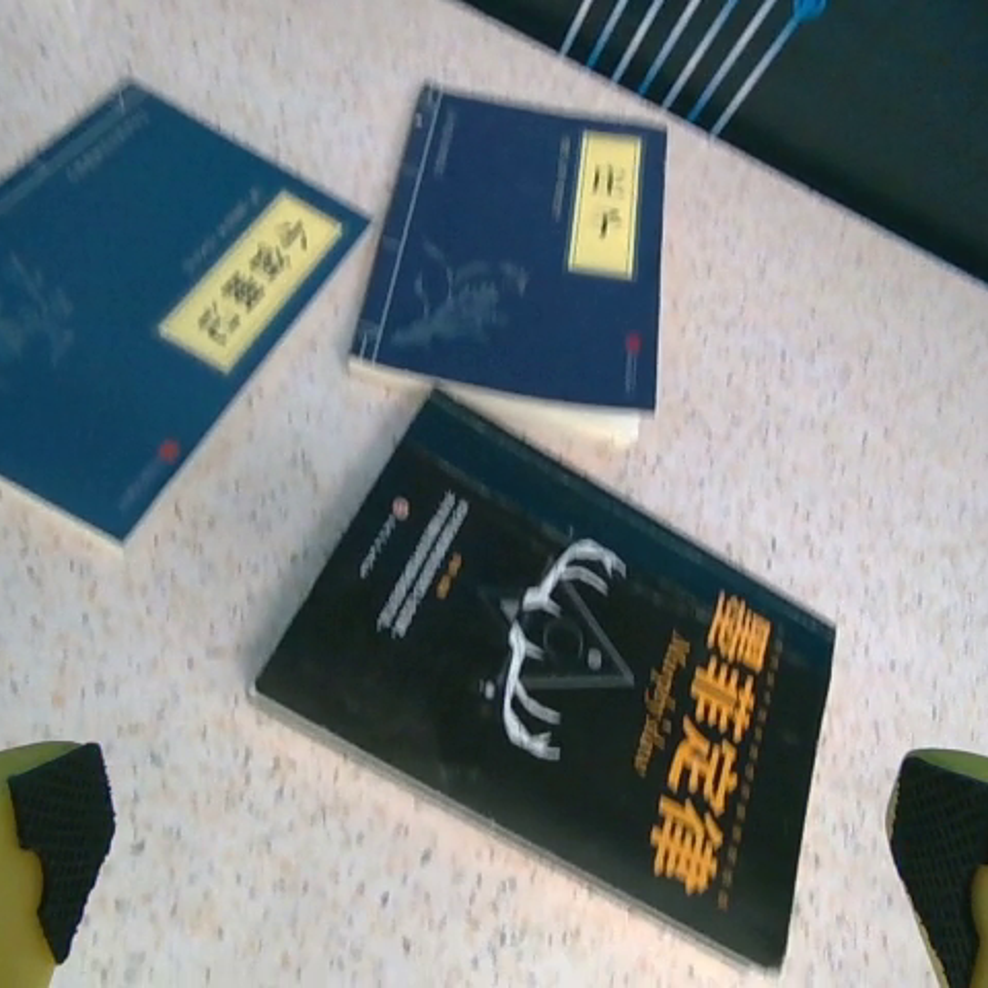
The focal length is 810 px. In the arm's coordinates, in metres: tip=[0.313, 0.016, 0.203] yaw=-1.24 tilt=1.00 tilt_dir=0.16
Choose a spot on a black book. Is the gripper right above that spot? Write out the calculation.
Black book: pixel (530, 649)
Spot straight below the gripper: (329, 895)
Gap right in the image ≈ 0.065 m
Gap up in the image ≈ 0.084 m
Image right, in the arm's axes = (cos(yaw), sin(yaw)) = (cos(-1.24), sin(-1.24)) = (0.325, -0.946)
Image up, in the arm's axes = (-sin(yaw), cos(yaw)) = (0.946, 0.325)
Move = gap right × image right + gap up × image up = 0.065 × (0.325, -0.946) + 0.084 × (0.946, 0.325) = (0.101, -0.034) m
Goal = tip + move = (0.313, 0.016) + (0.101, -0.034) = (0.414, -0.018) m
Distance to move = √(0.101² + (-0.034)²) = 0.107 m
Lined up (within 0.02 m)? 0.107 ≥ 0.02, so no
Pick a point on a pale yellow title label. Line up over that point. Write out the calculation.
Pale yellow title label: pixel (237, 299)
Spot straight below the gripper: (329, 895)
Gap right in the image ≈ -0.061 m
Gap up in the image ≈ 0.211 m
Image right, in the arm's axes = (cos(yaw), sin(yaw)) = (cos(-1.24), sin(-1.24)) = (0.325, -0.946)
Image up, in the arm's axes = (-sin(yaw), cos(yaw)) = (0.946, 0.325)
Move = gap right × image right + gap up × image up = -0.061 × (0.325, -0.946) + 0.211 × (0.946, 0.325) = (0.180, 0.126) m
Goal = tip + move = (0.313, 0.016) + (0.180, 0.126) = (0.493, 0.142) m
Distance to move = √(0.180² + 0.126²) = 0.220 m
Already lined up (within 0.02 m)? 0.220 ≥ 0.02, so no
